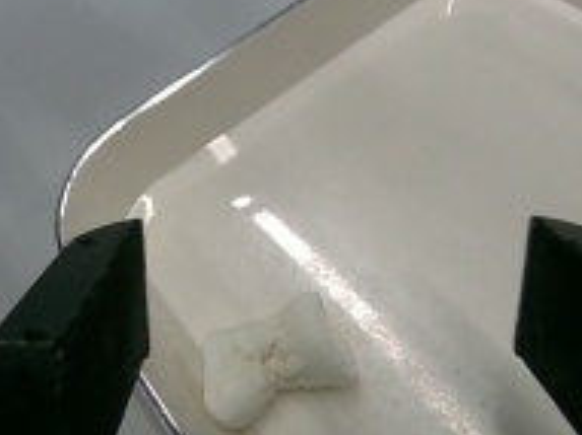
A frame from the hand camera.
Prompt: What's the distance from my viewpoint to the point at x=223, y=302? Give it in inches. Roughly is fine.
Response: about 6 in

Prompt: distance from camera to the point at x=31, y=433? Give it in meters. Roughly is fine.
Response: about 0.06 m

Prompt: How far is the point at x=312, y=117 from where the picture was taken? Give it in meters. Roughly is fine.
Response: about 0.17 m

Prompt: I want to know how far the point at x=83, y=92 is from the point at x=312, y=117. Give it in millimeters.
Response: about 72 mm

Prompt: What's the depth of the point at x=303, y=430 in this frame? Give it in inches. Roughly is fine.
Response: about 5 in

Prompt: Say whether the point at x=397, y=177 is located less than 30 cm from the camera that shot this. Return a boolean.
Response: true

